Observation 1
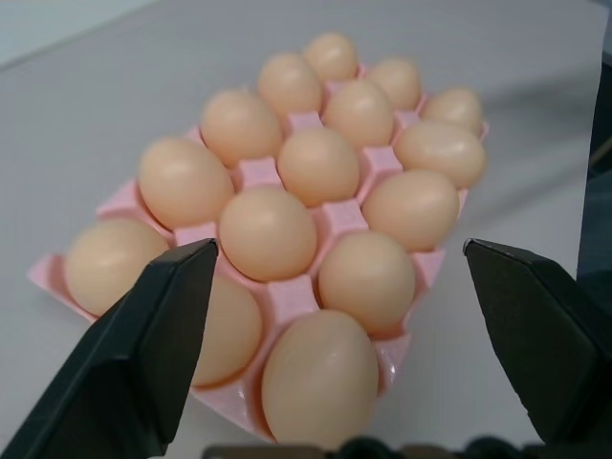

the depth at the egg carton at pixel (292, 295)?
15.1 centimetres
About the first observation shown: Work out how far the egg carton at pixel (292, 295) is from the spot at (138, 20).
28.5 centimetres
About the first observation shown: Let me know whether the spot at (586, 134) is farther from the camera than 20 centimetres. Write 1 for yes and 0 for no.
1
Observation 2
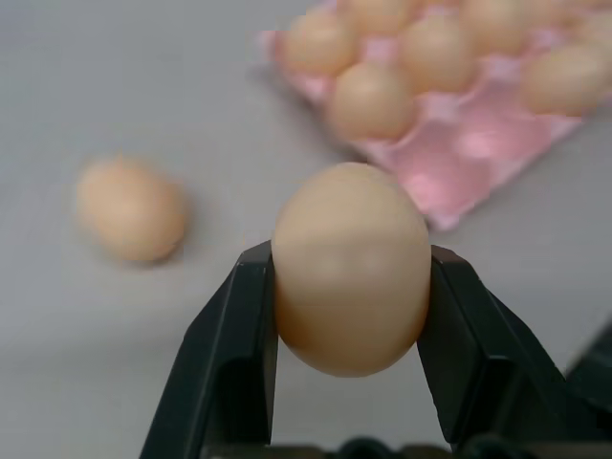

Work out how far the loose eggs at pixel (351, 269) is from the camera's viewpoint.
7.5 centimetres
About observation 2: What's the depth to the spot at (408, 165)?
18.1 centimetres
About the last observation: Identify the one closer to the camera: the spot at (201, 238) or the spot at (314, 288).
the spot at (314, 288)
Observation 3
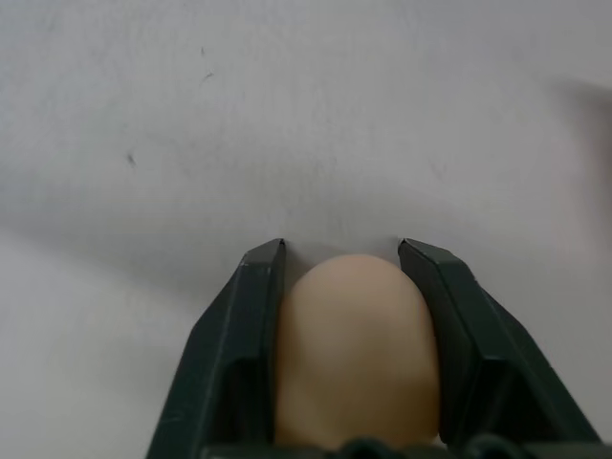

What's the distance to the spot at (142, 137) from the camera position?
10.7 centimetres
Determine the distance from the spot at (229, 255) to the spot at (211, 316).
3.2 centimetres
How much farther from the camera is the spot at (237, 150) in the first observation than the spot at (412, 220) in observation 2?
10.4 centimetres
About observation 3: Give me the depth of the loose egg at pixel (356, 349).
7.0 centimetres
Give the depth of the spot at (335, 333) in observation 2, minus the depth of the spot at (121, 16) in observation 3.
-3.7 centimetres
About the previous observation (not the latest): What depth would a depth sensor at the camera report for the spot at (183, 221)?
15.3 centimetres
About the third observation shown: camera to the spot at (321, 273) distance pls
8.5 centimetres
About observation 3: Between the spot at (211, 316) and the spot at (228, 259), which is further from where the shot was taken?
the spot at (228, 259)
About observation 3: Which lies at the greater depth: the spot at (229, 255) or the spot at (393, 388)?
the spot at (229, 255)
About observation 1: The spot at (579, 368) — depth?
6.1 centimetres
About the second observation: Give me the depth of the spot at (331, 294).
7.6 centimetres
